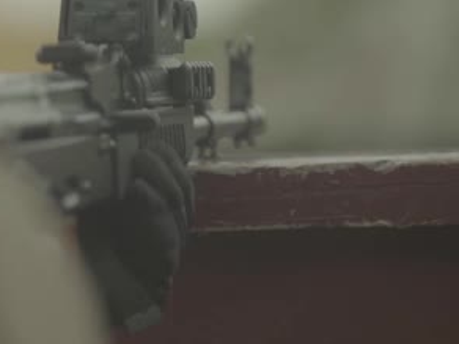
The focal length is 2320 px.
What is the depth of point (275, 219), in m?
2.31
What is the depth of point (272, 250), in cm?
233.5
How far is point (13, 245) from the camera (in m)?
1.28
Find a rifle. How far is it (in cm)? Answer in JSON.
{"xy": [113, 80], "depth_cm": 206.1}
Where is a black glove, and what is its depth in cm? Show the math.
Position in the image: (140, 237)
Edge pixels: (117, 329), (164, 143)
Size in the image = √((164 − 117)² + (329 − 143)²) = 192 px
Actual size ≈ 17.0 cm
Distance = focal length × actual size ÷ size in the image = 2320 × 17.0 ÷ 192 = 205.4 cm
